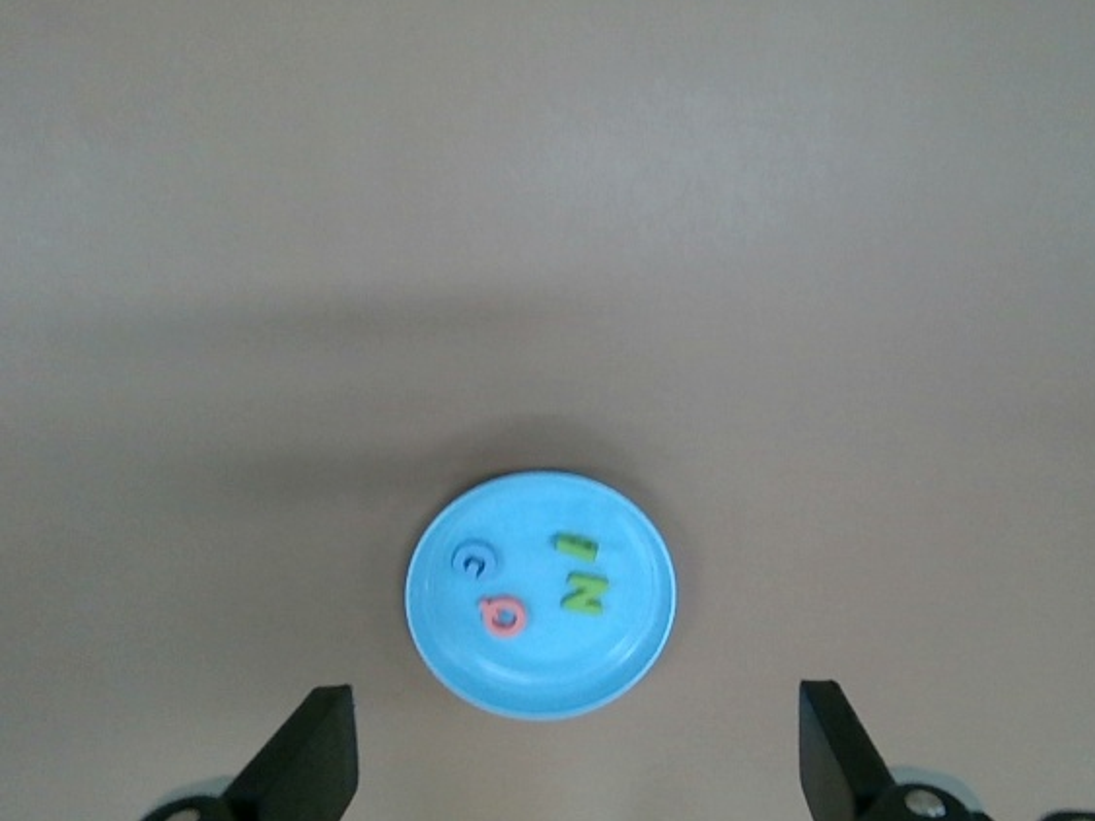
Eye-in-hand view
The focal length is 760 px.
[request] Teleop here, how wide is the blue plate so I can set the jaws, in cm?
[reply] Approx. 19.6 centimeters.
